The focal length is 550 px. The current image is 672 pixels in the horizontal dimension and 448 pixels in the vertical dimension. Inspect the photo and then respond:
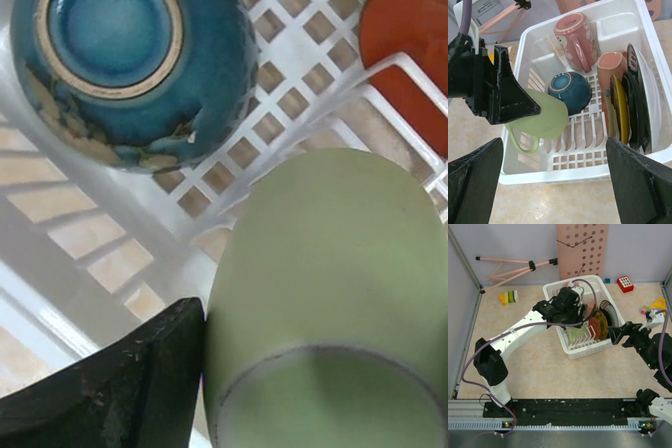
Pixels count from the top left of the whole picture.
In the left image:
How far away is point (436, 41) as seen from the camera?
9.48 inches

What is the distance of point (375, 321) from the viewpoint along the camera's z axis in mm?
113

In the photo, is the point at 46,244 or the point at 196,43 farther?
the point at 196,43

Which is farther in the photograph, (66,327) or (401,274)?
(66,327)

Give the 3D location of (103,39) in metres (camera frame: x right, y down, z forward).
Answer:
(-0.049, -0.078, 0.250)

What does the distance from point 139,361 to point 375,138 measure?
0.656 ft

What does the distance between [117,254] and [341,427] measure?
17.4 centimetres

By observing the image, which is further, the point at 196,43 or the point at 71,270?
the point at 196,43

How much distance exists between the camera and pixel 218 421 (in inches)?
4.83

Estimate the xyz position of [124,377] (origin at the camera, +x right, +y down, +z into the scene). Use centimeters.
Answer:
(-1.7, 2.6, 9.7)

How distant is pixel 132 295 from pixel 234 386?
0.432 ft

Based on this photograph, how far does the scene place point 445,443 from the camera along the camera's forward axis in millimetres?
110

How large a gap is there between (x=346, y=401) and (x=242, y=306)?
3.3 cm

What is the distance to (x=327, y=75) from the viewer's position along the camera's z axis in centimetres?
30.9

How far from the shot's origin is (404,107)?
10.66 inches

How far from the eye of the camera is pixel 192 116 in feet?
0.879

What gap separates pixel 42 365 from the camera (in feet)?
1.142
